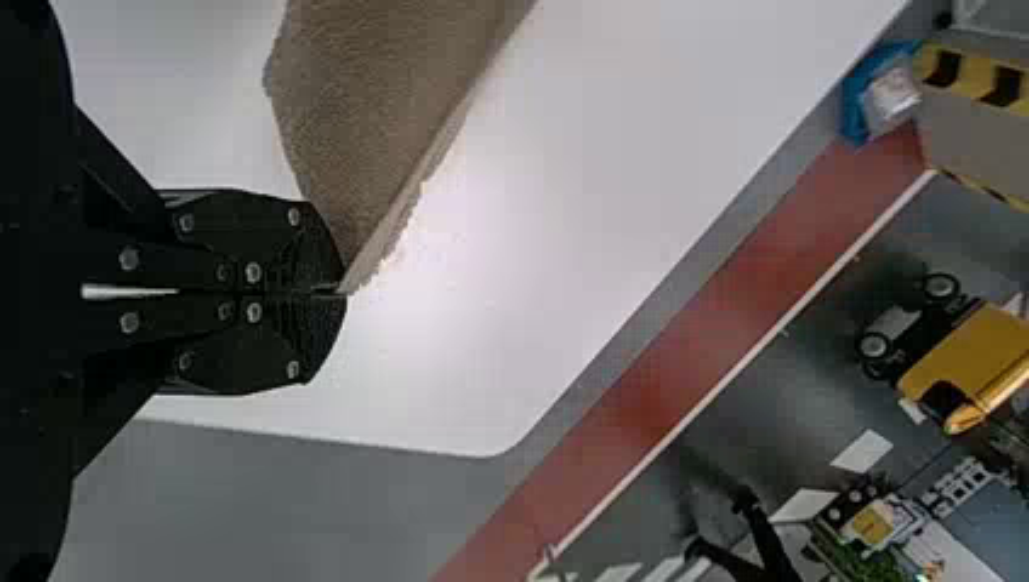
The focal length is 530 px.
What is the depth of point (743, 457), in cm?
383.2
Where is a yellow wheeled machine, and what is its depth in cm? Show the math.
Location: (945, 345)
Edges: (913, 399), (984, 301)
Size in pixels = sqrt((984 - 913)**2 + (399 - 301)**2) = 121 px
True size ~ 74.1 cm
Depth = focal length * true size / size in pixels = 530 * 74.1 / 121 = 324.6 cm
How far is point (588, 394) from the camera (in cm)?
218.3
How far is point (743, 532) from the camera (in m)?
5.457
